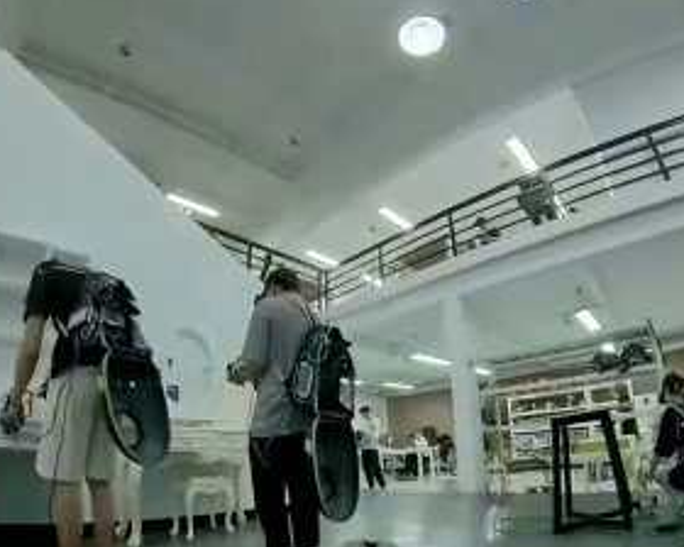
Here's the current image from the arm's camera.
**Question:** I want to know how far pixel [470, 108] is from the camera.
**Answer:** Roughly 502 centimetres

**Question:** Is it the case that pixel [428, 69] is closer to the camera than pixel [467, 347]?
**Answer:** Nope

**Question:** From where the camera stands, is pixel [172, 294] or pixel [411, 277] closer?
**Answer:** Pixel [172, 294]

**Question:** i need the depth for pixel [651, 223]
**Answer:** Roughly 285 centimetres

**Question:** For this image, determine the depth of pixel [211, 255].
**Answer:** Roughly 320 centimetres

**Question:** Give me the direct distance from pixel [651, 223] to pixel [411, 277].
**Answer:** Roughly 267 centimetres

